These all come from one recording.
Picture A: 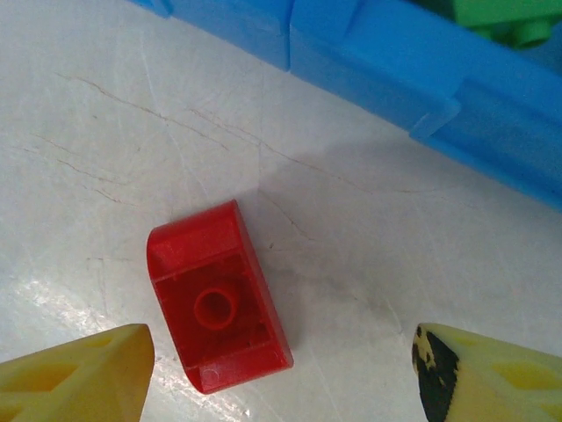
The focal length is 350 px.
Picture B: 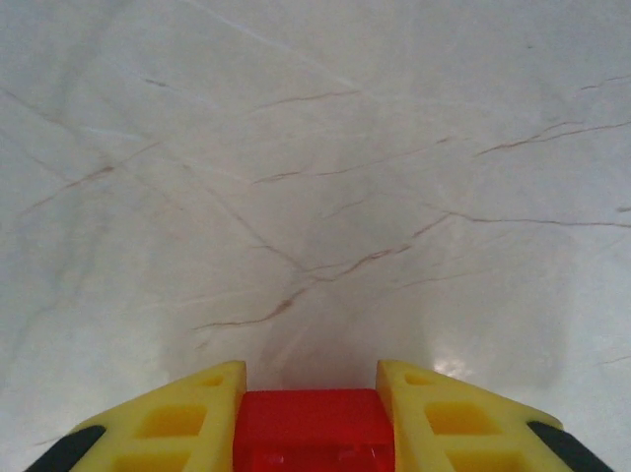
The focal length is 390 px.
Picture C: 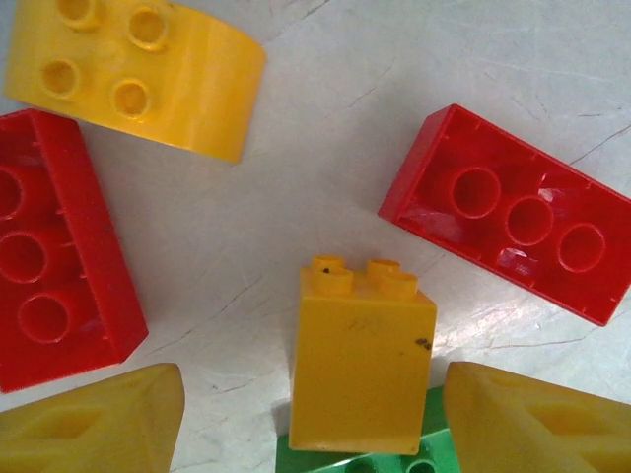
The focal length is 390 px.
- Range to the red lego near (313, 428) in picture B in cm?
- roughly 6.9 centimetres
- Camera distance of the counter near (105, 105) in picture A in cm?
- roughly 13.1 centimetres
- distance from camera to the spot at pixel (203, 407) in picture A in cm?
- roughly 13.4 centimetres
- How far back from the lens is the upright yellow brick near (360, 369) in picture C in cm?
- roughly 9.0 centimetres
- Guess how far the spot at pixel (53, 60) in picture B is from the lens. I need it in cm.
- roughly 8.9 centimetres
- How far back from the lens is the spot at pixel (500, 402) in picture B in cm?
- roughly 6.8 centimetres
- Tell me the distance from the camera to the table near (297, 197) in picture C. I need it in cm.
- roughly 11.4 centimetres
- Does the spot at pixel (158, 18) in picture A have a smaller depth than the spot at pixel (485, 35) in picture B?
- nope
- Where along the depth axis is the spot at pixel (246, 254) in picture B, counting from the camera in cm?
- roughly 9.4 centimetres
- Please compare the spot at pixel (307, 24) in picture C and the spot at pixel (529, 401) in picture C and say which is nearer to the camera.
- the spot at pixel (529, 401) in picture C
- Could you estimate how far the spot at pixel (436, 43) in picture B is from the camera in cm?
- roughly 8.8 centimetres
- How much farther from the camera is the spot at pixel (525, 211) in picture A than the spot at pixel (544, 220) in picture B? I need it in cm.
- 3.3 centimetres
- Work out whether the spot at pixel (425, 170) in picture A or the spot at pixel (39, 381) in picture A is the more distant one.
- the spot at pixel (425, 170) in picture A
